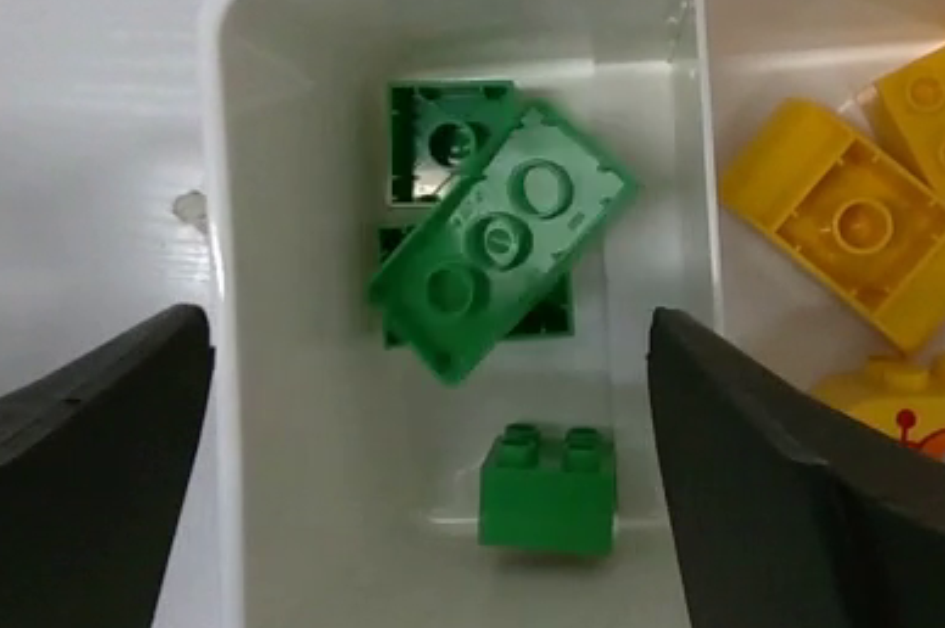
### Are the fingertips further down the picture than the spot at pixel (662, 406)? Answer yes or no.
No

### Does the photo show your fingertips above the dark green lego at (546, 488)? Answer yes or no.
Yes

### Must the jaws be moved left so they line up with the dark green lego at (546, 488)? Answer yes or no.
No

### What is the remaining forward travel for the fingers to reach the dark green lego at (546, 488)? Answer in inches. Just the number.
0.5

